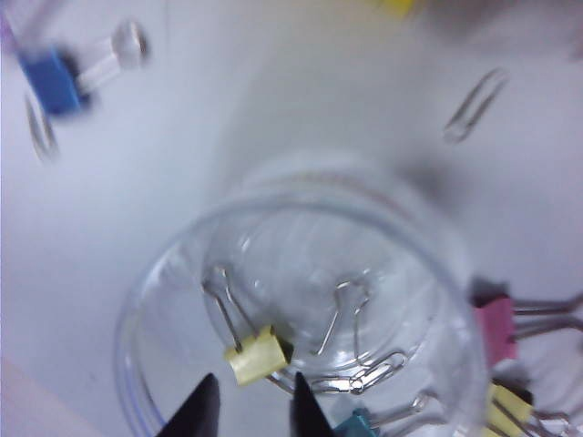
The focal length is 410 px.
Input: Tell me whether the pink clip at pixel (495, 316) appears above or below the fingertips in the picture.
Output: above
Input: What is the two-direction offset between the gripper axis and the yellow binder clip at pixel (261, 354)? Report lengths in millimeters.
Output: left: 6, then down: 52
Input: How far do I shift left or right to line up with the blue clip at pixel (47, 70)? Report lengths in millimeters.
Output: left: 91
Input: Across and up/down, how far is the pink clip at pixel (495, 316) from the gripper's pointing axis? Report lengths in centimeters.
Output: right: 8.4, then down: 3.4
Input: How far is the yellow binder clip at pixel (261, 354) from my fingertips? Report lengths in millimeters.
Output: 73
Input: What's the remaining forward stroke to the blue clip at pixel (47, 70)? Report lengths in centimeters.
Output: 10.6
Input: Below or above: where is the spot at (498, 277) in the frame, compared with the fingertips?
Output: above
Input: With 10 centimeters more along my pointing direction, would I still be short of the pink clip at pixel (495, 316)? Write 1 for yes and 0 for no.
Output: 0
